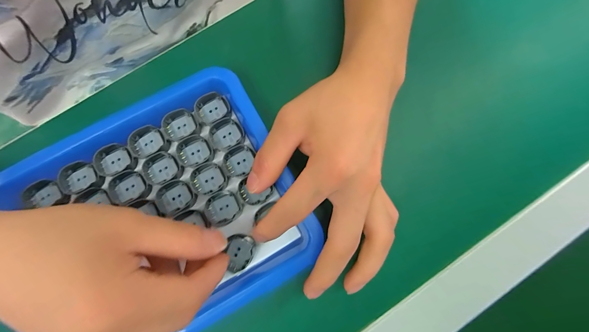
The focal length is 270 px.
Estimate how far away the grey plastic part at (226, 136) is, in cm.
22.3
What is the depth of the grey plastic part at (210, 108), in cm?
22.6
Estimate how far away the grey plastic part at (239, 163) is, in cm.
21.9
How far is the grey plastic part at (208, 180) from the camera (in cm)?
21.8
